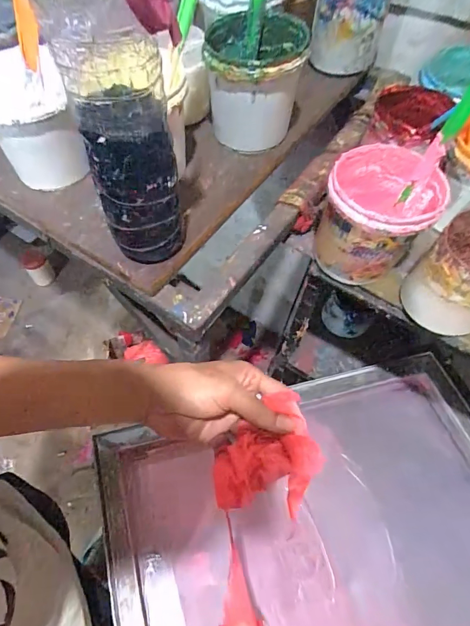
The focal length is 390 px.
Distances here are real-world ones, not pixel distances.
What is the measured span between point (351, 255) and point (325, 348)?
376mm

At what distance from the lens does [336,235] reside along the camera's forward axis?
48.8cm

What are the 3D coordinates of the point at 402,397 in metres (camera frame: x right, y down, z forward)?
(0.327, 0.168, 0.792)

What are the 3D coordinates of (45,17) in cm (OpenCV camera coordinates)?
(-12.3, -19.2, 24.4)

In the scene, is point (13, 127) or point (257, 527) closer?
point (13, 127)

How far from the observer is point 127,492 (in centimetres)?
61.9

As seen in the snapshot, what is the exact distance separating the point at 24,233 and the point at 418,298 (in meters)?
1.722

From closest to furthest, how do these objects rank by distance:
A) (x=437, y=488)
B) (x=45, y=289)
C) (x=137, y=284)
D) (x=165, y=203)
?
(x=165, y=203) → (x=137, y=284) → (x=437, y=488) → (x=45, y=289)

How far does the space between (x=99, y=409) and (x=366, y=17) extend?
2.167 feet

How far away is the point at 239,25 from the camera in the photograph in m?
0.514

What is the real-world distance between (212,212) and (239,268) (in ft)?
0.290

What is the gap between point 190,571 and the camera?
0.573 m

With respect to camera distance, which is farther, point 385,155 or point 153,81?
point 385,155

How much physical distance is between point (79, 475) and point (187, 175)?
1.179 m

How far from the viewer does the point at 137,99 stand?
29.2cm

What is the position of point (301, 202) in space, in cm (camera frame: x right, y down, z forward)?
(8.8, -14.9, 53.7)

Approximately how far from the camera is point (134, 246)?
419mm

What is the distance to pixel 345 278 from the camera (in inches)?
20.96

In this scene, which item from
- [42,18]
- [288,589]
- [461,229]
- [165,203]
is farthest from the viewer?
[288,589]

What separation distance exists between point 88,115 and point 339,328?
0.658m

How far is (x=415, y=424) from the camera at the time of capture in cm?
77.7

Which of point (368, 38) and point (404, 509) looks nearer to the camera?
point (368, 38)

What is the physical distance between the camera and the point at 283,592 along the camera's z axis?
58.6cm
